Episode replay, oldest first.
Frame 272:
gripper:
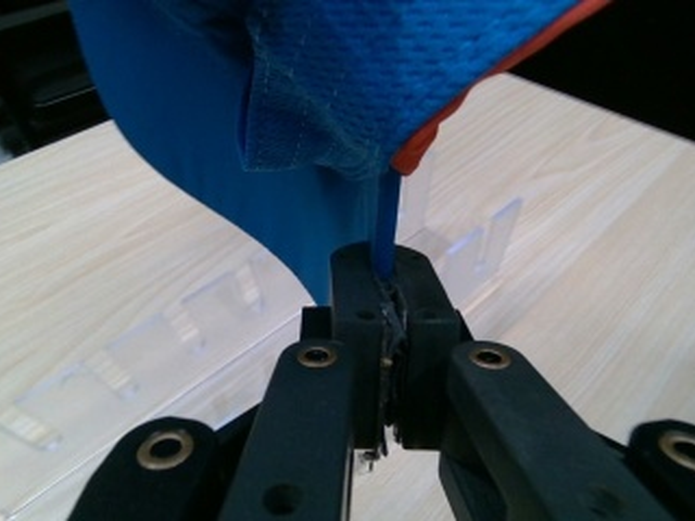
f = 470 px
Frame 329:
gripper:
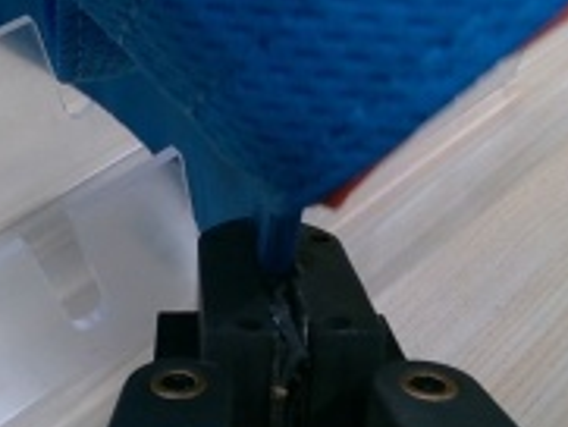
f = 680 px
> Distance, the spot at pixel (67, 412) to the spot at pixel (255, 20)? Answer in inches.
5.5
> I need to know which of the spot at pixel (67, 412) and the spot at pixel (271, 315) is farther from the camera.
spot at pixel (67, 412)
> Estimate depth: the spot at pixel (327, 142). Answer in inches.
3.1
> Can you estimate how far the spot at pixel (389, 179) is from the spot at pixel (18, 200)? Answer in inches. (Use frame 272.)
15.8
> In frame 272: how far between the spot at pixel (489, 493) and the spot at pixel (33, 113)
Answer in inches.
45.6
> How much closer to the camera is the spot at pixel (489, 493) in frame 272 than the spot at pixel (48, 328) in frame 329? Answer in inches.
3.4
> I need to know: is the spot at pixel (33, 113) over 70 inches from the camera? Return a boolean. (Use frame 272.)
False
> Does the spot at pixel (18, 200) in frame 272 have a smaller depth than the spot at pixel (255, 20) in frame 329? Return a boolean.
False
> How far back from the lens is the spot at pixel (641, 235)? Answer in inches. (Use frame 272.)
13.6
